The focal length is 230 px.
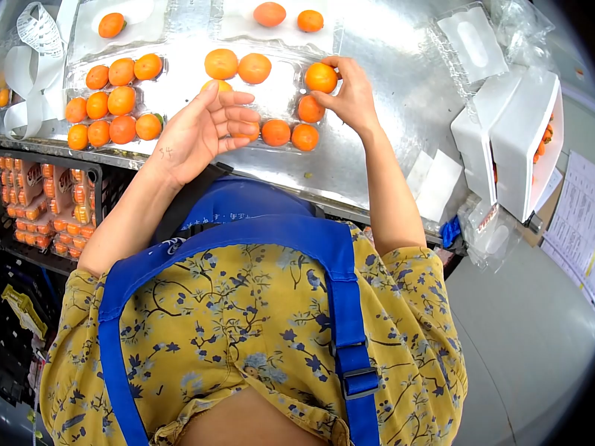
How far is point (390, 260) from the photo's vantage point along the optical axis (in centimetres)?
29.8

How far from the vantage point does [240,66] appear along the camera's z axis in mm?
283

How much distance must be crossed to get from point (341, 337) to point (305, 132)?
32.7cm

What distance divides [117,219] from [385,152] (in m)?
0.36

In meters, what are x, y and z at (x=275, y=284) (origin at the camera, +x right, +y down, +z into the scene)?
(-0.016, 0.048, 0.176)

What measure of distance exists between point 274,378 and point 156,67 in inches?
16.95

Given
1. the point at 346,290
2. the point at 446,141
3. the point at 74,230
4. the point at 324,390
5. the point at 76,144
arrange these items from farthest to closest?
the point at 446,141 → the point at 74,230 → the point at 76,144 → the point at 346,290 → the point at 324,390

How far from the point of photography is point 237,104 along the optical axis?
232 millimetres

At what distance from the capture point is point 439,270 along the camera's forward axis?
0.861 feet

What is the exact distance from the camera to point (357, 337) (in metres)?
0.15

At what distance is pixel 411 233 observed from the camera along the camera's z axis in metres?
0.31

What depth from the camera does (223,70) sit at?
27.1 centimetres

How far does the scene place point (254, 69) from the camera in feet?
0.93

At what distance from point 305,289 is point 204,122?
21.1cm

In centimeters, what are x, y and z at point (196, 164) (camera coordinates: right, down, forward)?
(-11.3, -6.6, 23.5)

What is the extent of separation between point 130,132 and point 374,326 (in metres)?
0.43

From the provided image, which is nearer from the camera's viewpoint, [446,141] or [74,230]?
[74,230]

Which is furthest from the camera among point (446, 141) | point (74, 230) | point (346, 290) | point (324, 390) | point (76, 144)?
point (446, 141)

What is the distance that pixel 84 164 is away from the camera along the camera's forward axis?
27.7cm

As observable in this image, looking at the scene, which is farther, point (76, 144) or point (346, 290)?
point (76, 144)

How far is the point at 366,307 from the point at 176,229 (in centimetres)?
22.3

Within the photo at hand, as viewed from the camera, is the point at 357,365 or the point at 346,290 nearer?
the point at 357,365

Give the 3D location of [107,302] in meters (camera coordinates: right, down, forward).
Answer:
(-0.136, 0.060, 0.116)
